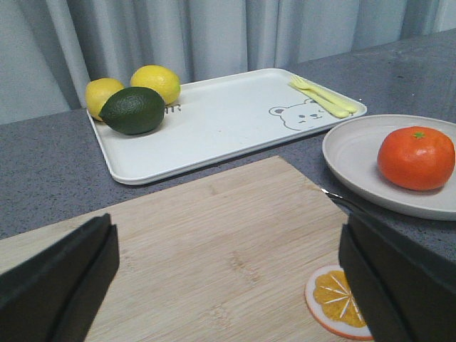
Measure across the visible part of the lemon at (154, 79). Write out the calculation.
Actual size ~ 7.6 cm
Edge pixels: (136, 70), (179, 92)
Apparent size = sqrt((179 - 136)**2 + (92 - 70)**2) = 48 px
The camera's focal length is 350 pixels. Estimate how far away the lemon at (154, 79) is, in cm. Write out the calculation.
Depth = focal length * actual size / apparent size = 350 * 7.6 / 48 = 55.4 cm
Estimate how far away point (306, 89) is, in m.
0.61
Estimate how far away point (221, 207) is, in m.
0.33
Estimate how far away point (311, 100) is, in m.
0.58
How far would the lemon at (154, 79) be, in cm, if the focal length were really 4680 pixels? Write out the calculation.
Depth = focal length * actual size / apparent size = 4680 * 7.6 / 48 = 741.0 cm
